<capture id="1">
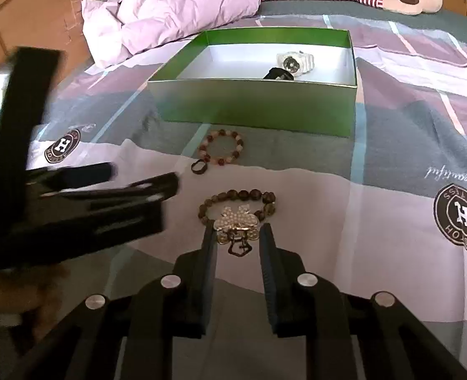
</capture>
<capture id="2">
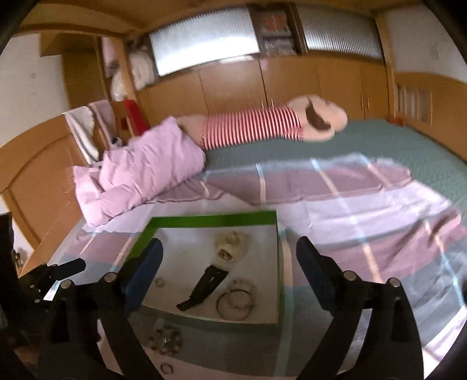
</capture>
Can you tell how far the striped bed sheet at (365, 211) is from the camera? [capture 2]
roughly 0.336 m
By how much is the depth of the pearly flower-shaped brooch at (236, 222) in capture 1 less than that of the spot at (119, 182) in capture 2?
0.434 m
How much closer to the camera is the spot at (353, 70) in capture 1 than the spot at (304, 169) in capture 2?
0.285 m
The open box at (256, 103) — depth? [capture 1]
roughly 0.291 m
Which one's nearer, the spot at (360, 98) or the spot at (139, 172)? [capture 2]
the spot at (139, 172)
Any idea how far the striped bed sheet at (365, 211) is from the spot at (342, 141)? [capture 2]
roughly 0.507 m
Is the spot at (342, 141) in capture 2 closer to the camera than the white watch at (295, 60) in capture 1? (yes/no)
no
